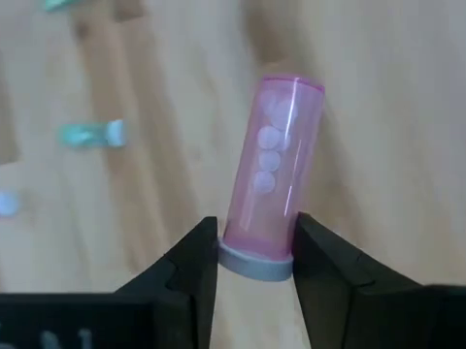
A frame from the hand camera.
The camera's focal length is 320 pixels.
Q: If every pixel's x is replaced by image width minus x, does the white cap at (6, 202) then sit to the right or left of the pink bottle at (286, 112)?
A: Right.
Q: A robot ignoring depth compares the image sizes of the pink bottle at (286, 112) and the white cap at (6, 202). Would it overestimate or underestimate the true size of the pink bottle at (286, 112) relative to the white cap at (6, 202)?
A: Overestimate.
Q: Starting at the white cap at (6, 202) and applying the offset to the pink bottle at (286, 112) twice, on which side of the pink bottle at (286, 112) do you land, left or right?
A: Right.
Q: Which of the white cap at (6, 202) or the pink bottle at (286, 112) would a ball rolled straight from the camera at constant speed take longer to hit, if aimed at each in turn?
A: The white cap.
